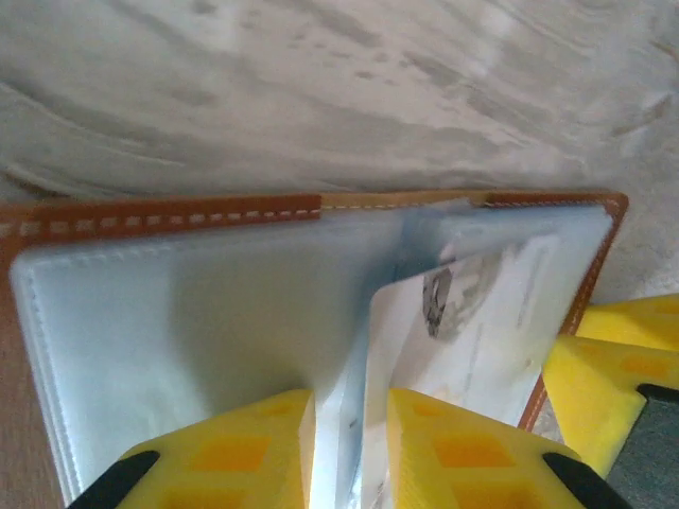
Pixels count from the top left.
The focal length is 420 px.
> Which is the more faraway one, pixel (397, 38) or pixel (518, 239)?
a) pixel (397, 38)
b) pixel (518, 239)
b)
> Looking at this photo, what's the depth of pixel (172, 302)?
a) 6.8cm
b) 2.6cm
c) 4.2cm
a)
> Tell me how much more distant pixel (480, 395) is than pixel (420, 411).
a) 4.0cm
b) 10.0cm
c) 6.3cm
a)
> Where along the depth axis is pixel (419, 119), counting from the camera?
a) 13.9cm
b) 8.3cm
b)
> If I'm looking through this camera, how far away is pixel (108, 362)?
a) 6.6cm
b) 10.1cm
a)
